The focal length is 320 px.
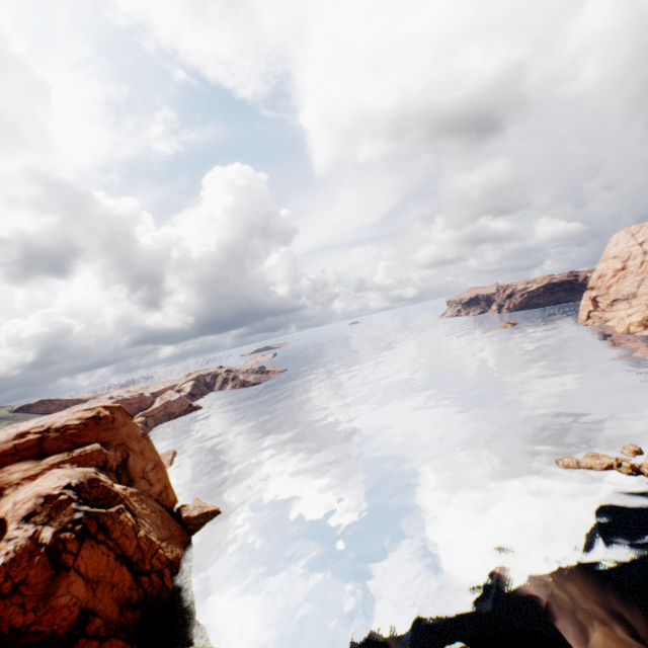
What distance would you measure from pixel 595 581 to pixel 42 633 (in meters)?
40.5

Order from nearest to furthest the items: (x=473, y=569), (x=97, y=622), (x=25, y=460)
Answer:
(x=97, y=622)
(x=473, y=569)
(x=25, y=460)

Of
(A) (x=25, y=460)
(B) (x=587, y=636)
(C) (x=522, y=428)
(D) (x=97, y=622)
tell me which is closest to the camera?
(B) (x=587, y=636)

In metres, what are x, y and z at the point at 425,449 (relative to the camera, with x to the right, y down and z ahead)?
(16.29, 20.02, 51.88)

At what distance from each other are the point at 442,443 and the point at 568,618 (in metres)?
29.1

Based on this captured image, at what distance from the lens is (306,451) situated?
6247cm

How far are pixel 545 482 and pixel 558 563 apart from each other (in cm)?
1180

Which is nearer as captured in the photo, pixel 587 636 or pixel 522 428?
pixel 587 636

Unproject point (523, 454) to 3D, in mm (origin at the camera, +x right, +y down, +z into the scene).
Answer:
(27156, 17669, 44000)

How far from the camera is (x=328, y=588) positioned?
30500mm

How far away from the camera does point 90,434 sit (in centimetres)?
4572

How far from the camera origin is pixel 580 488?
1384 inches

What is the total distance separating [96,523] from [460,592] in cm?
3193

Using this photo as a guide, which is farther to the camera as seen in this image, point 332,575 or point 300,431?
point 300,431

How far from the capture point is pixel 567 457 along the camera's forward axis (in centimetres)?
4031

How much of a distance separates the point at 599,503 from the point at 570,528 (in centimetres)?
493

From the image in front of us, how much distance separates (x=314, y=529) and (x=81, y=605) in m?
23.0

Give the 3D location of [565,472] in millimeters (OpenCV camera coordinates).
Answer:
(28578, 17554, 38344)

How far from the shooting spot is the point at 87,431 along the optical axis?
150 feet

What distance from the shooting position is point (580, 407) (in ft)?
173

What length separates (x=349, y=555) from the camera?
111ft

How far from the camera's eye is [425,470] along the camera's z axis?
1807 inches

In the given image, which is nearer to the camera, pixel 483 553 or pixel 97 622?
pixel 97 622
